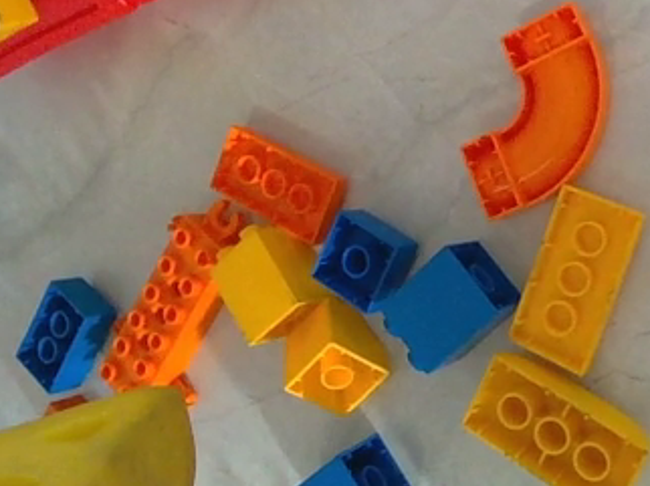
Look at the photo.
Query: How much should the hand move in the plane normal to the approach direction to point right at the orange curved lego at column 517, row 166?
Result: right 0.028 m, then down 0.076 m
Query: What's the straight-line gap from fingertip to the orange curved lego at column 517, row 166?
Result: 0.217 m
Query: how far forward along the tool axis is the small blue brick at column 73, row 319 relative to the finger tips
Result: 0.245 m
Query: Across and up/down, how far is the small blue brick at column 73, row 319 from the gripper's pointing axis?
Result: left 0.186 m, then down 0.188 m
